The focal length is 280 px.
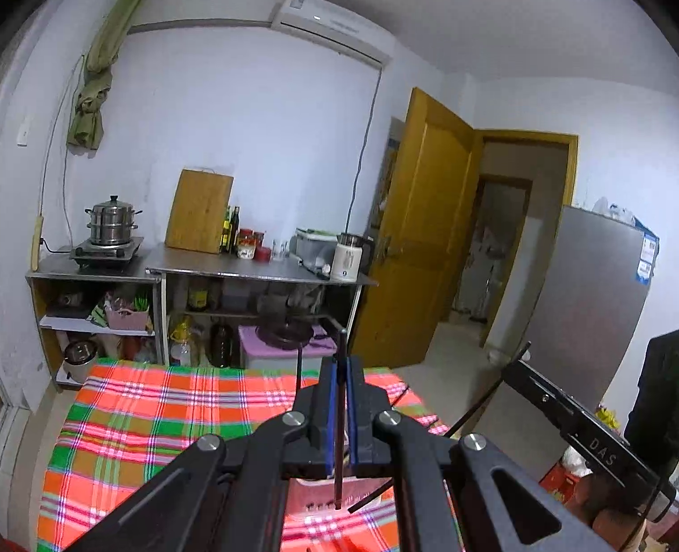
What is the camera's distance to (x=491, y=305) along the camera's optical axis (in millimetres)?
3620

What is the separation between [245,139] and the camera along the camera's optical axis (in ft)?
4.52

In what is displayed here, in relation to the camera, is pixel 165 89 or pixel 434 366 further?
pixel 434 366

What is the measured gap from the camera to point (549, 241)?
7.105 ft

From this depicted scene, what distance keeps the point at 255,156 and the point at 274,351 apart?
108.9 centimetres

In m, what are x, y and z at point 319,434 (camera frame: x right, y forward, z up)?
(-0.006, 0.070, -0.046)

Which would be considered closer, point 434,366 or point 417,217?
point 417,217

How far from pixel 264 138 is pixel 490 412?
1889 millimetres

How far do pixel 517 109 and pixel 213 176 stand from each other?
2.12 meters

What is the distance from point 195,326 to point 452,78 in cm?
272.9

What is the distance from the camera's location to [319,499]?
0.25 metres

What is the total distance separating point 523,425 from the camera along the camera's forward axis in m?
0.87

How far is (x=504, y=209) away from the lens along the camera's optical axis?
307.0 centimetres

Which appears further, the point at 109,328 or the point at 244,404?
the point at 109,328

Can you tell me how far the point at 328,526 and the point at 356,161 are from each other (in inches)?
72.76

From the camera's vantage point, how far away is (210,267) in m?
1.15

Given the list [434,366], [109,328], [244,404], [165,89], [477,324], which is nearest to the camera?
[244,404]

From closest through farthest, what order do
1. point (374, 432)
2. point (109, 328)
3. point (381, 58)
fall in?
point (374, 432) → point (109, 328) → point (381, 58)

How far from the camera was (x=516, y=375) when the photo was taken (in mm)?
147

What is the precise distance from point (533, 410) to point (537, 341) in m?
0.30

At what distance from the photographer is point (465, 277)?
3.53 meters

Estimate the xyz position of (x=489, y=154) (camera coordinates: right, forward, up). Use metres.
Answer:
(1.868, 2.846, 1.548)

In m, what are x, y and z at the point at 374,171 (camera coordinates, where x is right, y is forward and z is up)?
(0.246, 1.824, 0.728)
